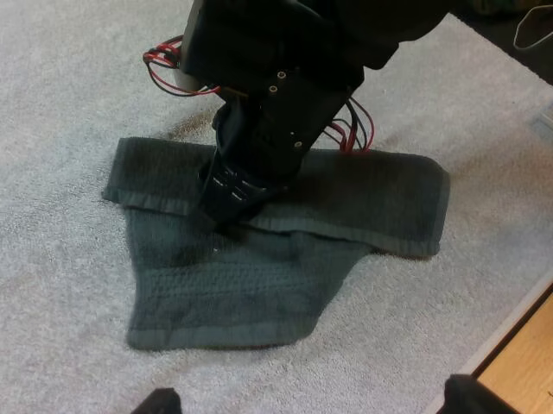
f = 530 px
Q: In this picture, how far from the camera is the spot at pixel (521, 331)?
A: 0.435 m
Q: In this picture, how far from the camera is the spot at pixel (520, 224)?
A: 0.501 m
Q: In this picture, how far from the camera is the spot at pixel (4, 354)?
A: 0.355 m
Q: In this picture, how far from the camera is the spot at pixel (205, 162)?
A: 0.466 m
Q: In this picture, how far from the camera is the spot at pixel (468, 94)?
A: 0.594 m
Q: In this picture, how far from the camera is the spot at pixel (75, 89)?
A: 0.493 m
